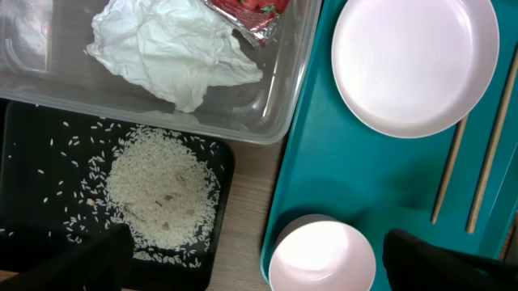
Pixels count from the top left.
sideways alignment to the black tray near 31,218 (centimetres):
left: 27
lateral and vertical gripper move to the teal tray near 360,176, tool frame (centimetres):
right: 12, down: 10
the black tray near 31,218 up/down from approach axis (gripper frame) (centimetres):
down: 14
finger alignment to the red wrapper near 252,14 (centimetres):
left: 1, up: 8
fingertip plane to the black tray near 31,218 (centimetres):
17
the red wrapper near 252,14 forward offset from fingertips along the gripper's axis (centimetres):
22
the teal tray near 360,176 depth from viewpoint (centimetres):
32
